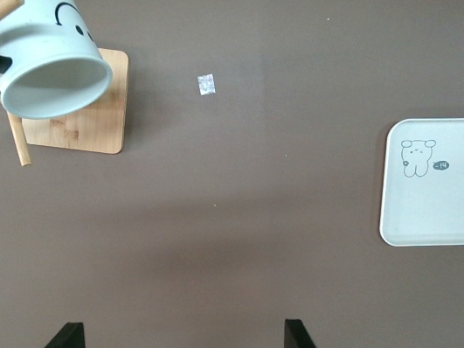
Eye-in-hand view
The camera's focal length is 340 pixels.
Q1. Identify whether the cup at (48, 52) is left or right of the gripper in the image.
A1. left

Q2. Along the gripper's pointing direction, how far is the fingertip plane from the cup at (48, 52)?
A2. 4.2 in

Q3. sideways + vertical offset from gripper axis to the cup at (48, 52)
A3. left: 4.4 in, up: 6.5 in

